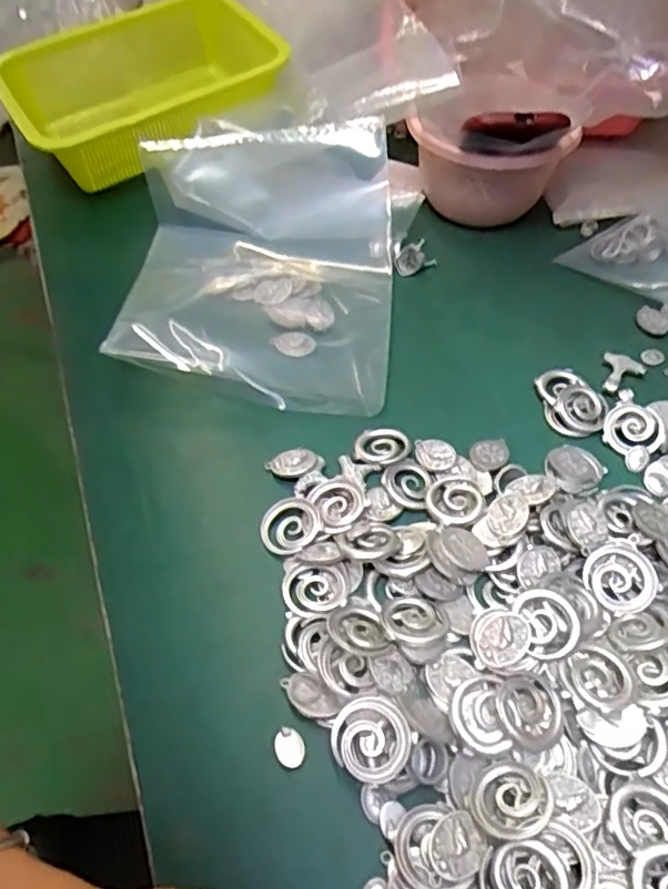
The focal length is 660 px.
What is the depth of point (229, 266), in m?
0.504
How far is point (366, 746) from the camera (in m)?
0.328
